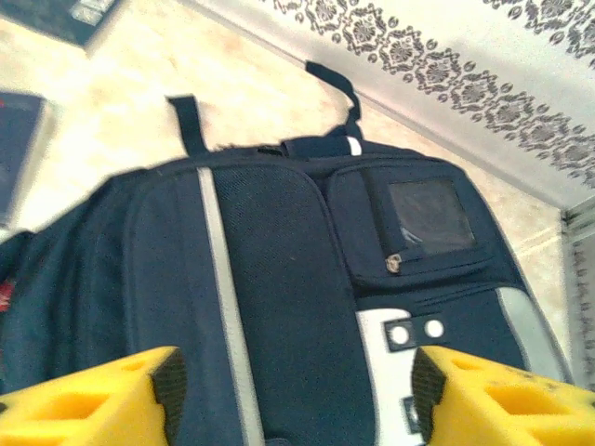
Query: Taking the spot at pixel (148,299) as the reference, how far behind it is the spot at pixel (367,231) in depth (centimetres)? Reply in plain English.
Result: Looks like 9.4 centimeters.
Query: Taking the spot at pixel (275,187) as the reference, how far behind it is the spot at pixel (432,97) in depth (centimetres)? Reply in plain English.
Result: Looks like 23.3 centimeters.
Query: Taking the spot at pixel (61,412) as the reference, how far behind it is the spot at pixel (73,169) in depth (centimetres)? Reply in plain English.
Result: Looks like 27.7 centimeters.
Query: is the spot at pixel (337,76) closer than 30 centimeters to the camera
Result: nope
